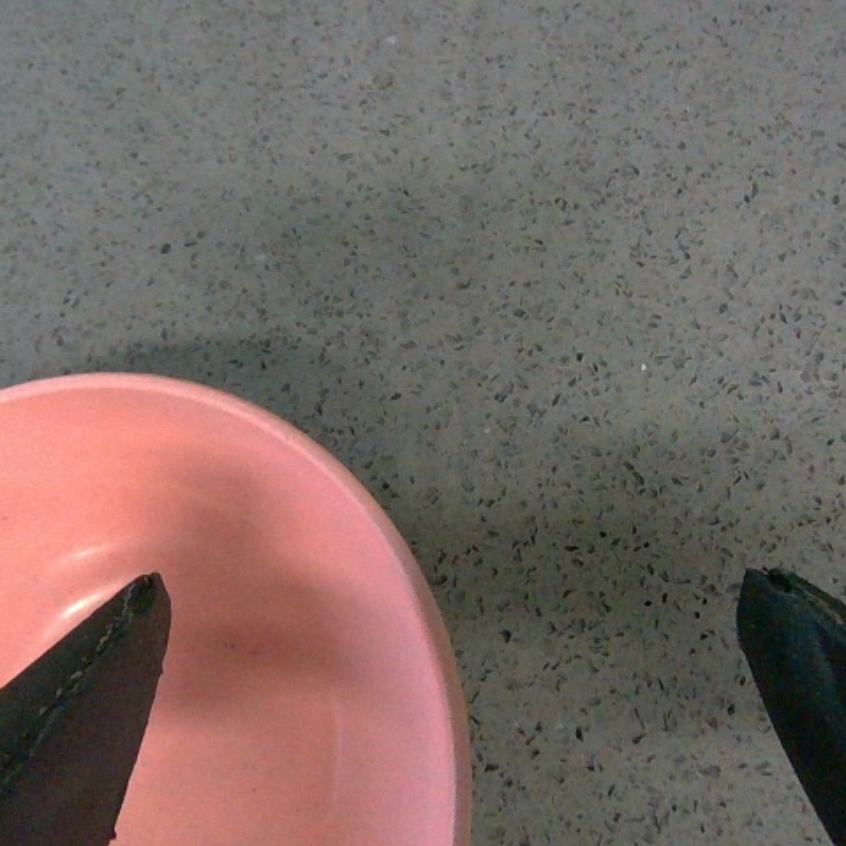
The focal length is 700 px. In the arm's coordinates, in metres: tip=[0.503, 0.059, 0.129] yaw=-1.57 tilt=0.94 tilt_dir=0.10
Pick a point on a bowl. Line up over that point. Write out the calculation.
Bowl: at (309, 723)
Going straight down, the gripper lands at: (430, 592)
Gap right in the picture ~ -0.029 m
Gap up in the picture ~ -0.018 m
Picture right, in the arm's axes = (cos(yaw), sin(yaw)) = (cos(-1.57), sin(-1.57)) = (0.001, -1.000)
Picture up, in the arm's axes = (-sin(yaw), cos(yaw)) = (1.000, 0.001)
Move = gap right * picture right + gap up * picture up = -0.029 * (0.001, -1.000) + (-0.018) * (1.000, 0.001) = (-0.018, 0.029) m
Goal = tip + move = (0.503, 0.059) + (-0.018, 0.029) = (0.485, 0.088) m
Length of the move = sqrt((-0.018)**2 + 0.029**2) = 0.034 m
Lined up already (within 0.02 m)? 0.034 >= 0.02, so no
